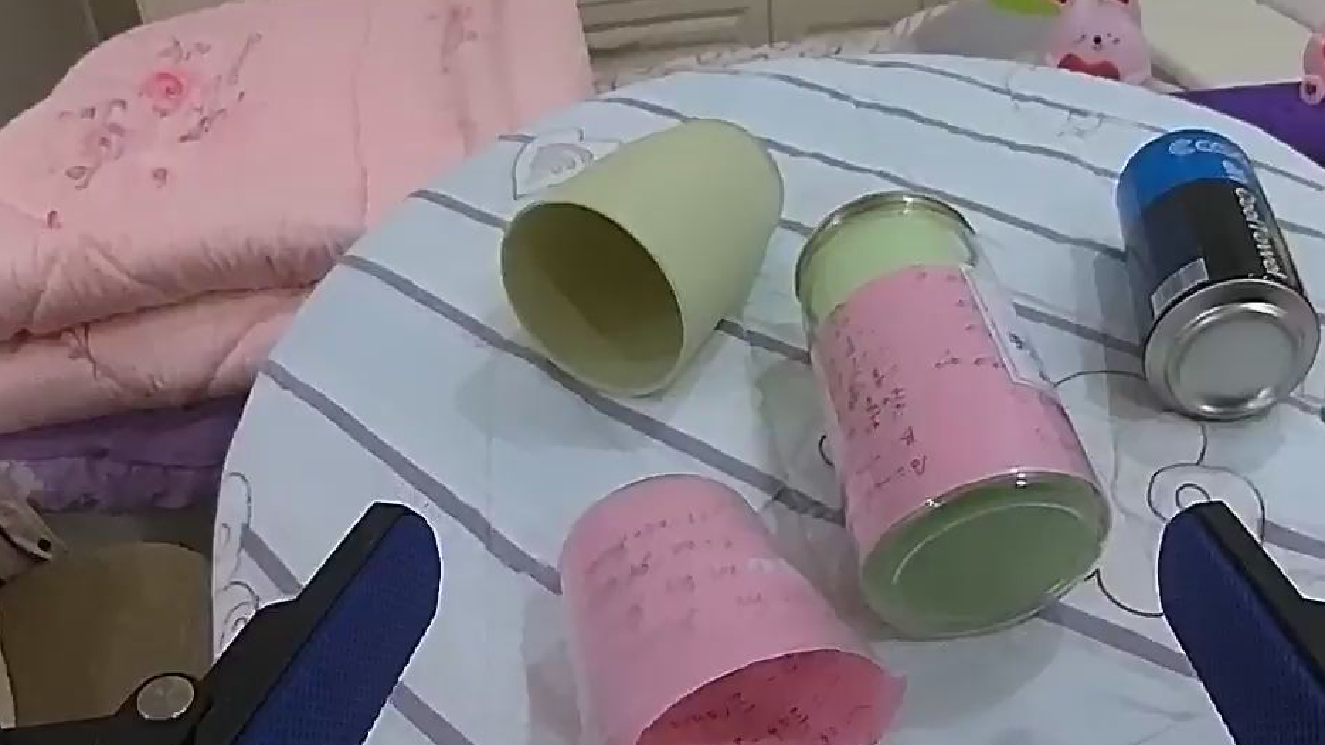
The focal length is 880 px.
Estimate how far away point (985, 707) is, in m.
0.203
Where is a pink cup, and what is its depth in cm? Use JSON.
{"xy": [697, 724], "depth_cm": 19.8}
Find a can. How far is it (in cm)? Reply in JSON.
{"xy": [1225, 315], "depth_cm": 25.8}
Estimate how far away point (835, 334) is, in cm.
25.8
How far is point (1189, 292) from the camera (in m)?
0.265
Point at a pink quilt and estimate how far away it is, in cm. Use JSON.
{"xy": [122, 251], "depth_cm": 67.2}
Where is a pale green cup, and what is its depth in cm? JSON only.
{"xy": [682, 231], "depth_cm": 29.1}
